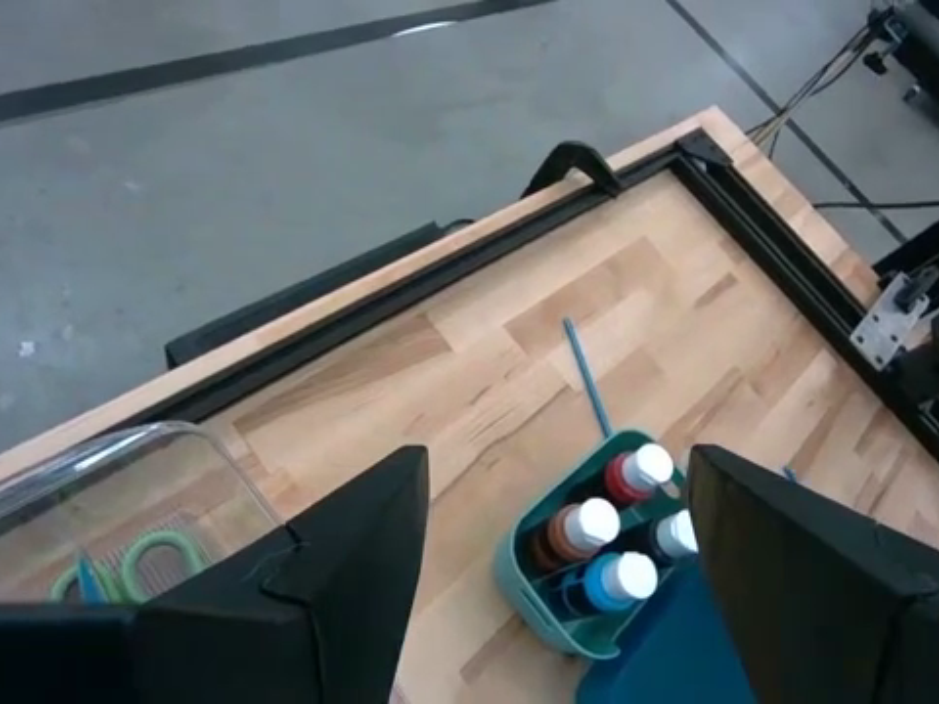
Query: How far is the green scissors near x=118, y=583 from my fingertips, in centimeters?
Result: 34.5 centimeters.
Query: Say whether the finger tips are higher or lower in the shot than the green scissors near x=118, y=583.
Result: Higher.
